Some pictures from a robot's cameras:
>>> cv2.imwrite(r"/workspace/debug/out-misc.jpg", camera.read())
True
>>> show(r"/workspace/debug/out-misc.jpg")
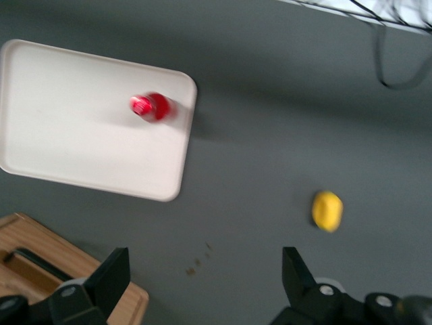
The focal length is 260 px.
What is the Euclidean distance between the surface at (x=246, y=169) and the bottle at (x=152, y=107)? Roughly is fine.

0.26 meters

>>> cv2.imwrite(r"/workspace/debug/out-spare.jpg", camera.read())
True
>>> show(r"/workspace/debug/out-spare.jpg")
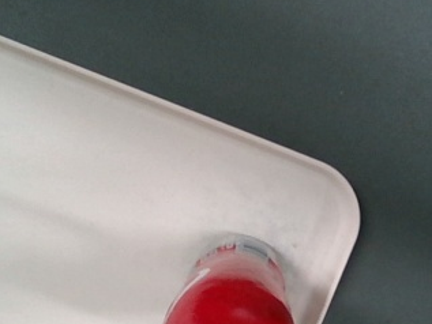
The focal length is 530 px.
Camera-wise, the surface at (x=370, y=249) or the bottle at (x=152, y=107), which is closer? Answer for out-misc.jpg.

the bottle at (x=152, y=107)

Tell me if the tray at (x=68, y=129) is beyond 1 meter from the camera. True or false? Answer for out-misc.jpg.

false

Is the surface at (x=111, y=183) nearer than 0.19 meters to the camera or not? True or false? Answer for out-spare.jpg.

false

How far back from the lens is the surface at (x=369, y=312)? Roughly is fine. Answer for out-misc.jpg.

0.09 meters

